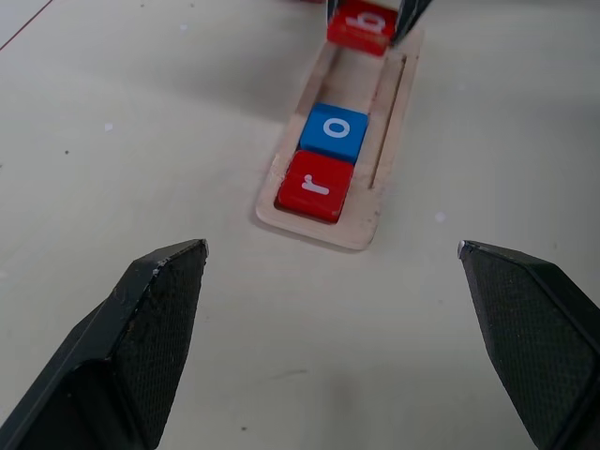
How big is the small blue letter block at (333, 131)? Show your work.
True span ~ 3.1 cm
Edge pixels: (306, 123), (362, 140)
Span in the image = sqrt((362 - 306)**2 + (140 - 123)**2) = 59 px
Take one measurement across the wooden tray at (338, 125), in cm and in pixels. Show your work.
True span ~ 6.0 cm
Edge pixels: (294, 113), (398, 143)
Span in the image = sqrt((398 - 294)**2 + (143 - 113)**2) = 108 px
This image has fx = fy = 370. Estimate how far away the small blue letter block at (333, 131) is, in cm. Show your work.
Distance from the camera = focal length * true span / span in the image = 370 * 3.1 / 59 = 19.4 cm
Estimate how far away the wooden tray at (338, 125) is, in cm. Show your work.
Distance from the camera = focal length * true span / span in the image = 370 * 6.0 / 108 = 20.6 cm
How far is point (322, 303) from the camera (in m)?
0.163
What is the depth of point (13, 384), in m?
0.144
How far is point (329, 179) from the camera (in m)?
0.182
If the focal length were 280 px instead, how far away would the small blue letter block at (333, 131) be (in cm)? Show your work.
Distance from the camera = focal length * true span / span in the image = 280 * 3.1 / 59 = 14.7 cm
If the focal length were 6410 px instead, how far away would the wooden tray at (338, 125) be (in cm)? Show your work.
Distance from the camera = focal length * true span / span in the image = 6410 * 6.0 / 108 = 356.1 cm
